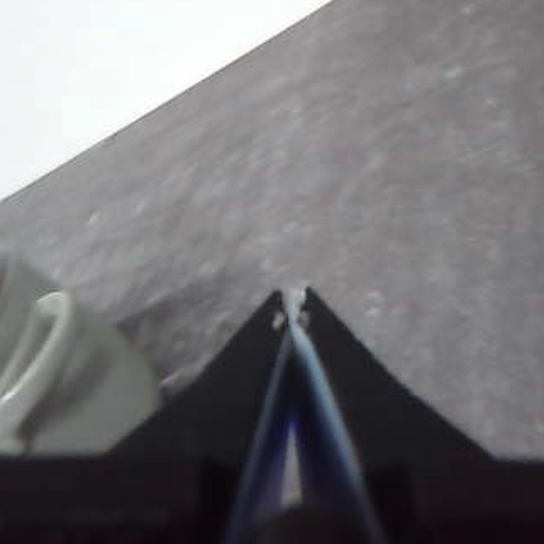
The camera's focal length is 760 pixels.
Seen from the wrist camera, the pot handle located at <26, 383> sits off the gripper axis vertically, at 4.9 inches down.
To bring the tool in line with the pot handle located at <26, 383>, nudge it left.
The depth of the pot handle located at <26, 383> is 12.2 inches.
